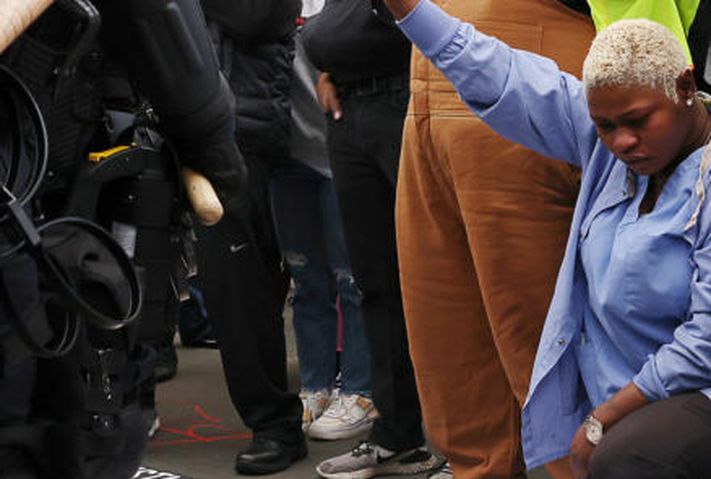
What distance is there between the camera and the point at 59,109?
2357mm

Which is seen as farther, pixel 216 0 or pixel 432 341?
pixel 216 0

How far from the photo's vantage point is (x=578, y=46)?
12.9ft

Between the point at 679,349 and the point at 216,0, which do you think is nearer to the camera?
the point at 679,349

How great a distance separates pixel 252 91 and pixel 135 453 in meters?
2.91

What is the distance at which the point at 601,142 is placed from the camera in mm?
3499

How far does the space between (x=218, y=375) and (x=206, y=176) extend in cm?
418

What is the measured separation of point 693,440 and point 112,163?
140cm

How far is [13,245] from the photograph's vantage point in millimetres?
2024

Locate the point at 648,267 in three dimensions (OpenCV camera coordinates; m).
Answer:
(0.63, 0.06, 3.34)

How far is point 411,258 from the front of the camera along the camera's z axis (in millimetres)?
4216

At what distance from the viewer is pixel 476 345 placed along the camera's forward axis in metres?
4.19

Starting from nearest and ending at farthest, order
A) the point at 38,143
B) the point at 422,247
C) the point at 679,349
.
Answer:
the point at 38,143
the point at 679,349
the point at 422,247

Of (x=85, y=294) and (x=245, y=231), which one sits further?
(x=245, y=231)

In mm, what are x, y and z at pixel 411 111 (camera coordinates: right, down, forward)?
(147, -337, 4126)

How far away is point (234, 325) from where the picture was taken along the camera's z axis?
17.2 ft

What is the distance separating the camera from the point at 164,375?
21.7 feet

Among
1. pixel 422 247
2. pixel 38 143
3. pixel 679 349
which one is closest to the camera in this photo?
pixel 38 143

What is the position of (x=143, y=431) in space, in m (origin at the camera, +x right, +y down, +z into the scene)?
(-0.33, 0.30, 2.42)

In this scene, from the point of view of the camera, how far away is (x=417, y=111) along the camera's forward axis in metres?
4.07

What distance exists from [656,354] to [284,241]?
2.40 meters

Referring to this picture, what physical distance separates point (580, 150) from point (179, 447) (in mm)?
2309

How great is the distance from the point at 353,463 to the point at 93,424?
2.66 metres
